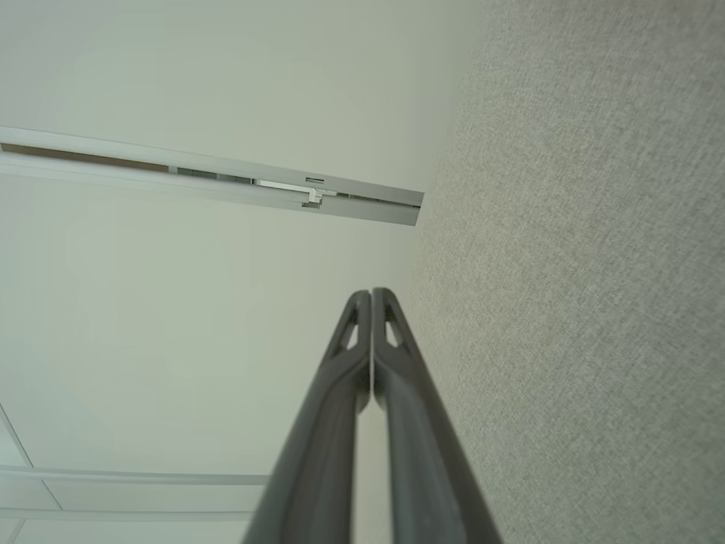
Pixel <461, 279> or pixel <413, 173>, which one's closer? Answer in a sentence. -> Pixel <461, 279> is closest.
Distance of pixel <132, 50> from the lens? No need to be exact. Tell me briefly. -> Close to 23 inches.
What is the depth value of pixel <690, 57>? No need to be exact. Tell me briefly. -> Roughly 6 inches.
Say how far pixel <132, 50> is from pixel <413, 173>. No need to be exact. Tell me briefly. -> Roughly 21 inches in a straight line.
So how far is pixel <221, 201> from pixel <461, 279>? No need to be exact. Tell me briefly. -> Roughly 22 inches.
